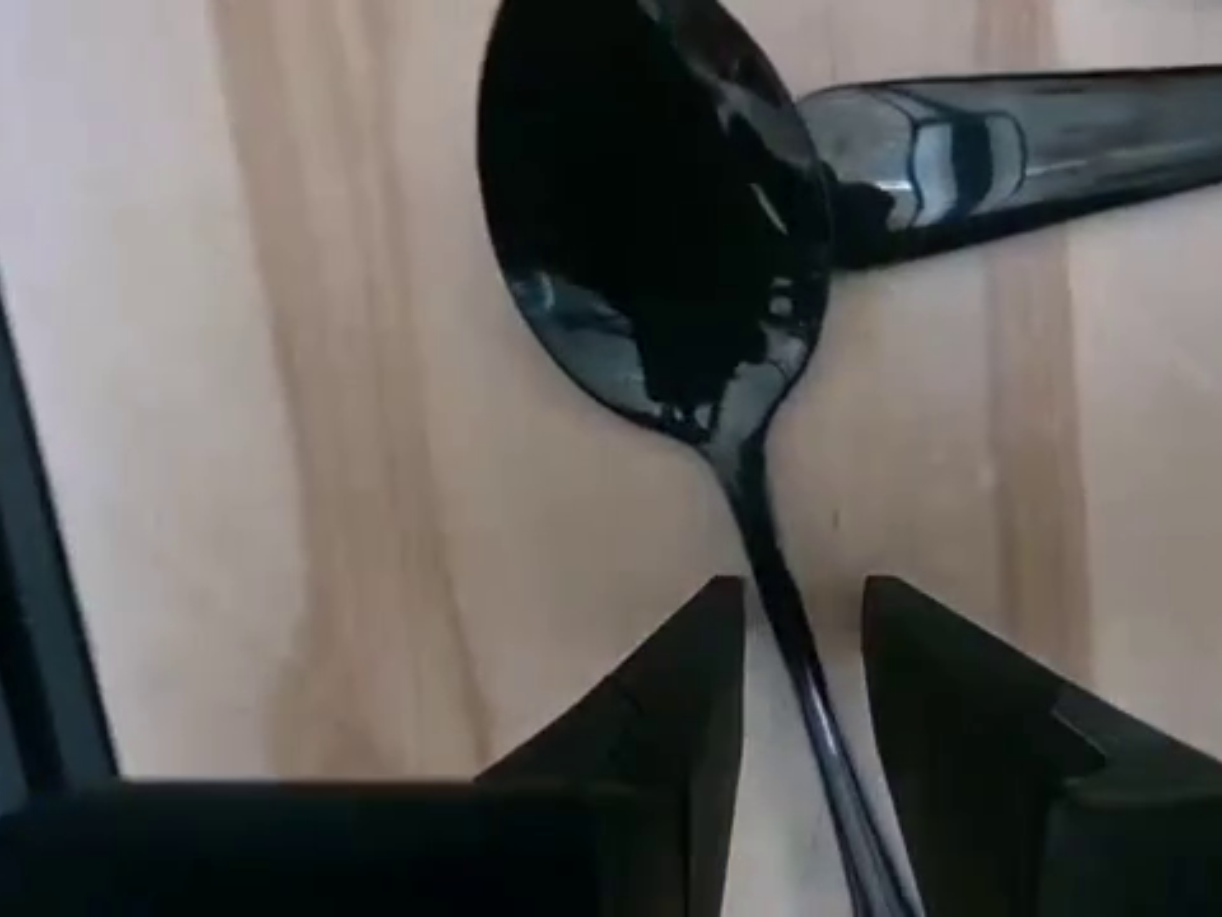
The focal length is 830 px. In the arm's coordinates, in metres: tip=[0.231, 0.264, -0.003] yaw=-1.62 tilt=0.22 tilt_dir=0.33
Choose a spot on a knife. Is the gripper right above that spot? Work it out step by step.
Knife: at (1126, 128)
Going straight down, the gripper lands at: (797, 601)
Offset right in the image ≈ 0.039 m
Offset up in the image ≈ 0.060 m
Image right, in the arm's axes = (cos(yaw), sin(yaw)) = (cos(-1.62), sin(-1.62)) = (-0.049, -0.999)
Image up, in the arm's axes = (-sin(yaw), cos(yaw)) = (0.999, -0.049)
Move = offset right × image right + offset up × image up = 0.039 × (-0.049, -0.999) + 0.060 × (0.999, -0.049) = (0.058, -0.042) m
Goal = tip + move = (0.231, 0.264) + (0.058, -0.042) = (0.289, 0.222) m
Distance to move = √(0.058² + (-0.042)²) = 0.072 m
Lined up (within 0.02 m)? 0.072 ≥ 0.02, so no
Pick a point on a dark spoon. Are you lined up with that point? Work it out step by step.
Dark spoon: at (655, 230)
Going straight down, the gripper lands at: (797, 601)
Offset right in the image ≈ -0.017 m
Offset up in the image ≈ 0.047 m
Image right, in the arm's axes = (cos(yaw), sin(yaw)) = (cos(-1.62), sin(-1.62)) = (-0.049, -0.999)
Image up, in the arm's axes = (-sin(yaw), cos(yaw)) = (0.999, -0.049)
Move = offset right × image right + offset up × image up = -0.017 × (-0.049, -0.999) + 0.047 × (0.999, -0.049) = (0.048, 0.015) m
Goal = tip + move = (0.231, 0.264) + (0.048, 0.015) = (0.279, 0.279) m
Distance to move = √(0.048² + 0.015²) = 0.050 m
Lined up (within 0.02 m)? 0.050 ≥ 0.02, so no
